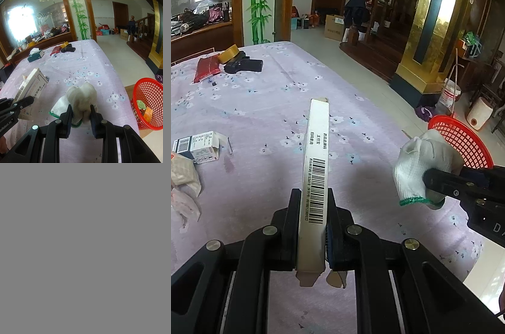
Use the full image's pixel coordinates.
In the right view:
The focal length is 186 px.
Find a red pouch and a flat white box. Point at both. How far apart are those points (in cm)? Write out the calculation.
Red pouch: at (207, 69), depth ≈ 44.9 cm
Flat white box: at (317, 163), depth ≈ 10.1 cm
Difference across the image ≈ 38.8 cm
Depth difference = 44.9 − 10.1 = 34.8 cm
Total distance = √(difference across the image² + depth difference²) = √(38.8² + 34.8²) = 52.1 cm
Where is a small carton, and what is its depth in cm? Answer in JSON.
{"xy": [198, 149], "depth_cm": 24.3}
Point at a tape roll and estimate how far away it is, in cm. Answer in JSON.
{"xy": [229, 53], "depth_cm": 49.2}
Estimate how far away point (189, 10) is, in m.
0.58
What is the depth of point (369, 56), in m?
2.46
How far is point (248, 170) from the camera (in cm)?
26.5
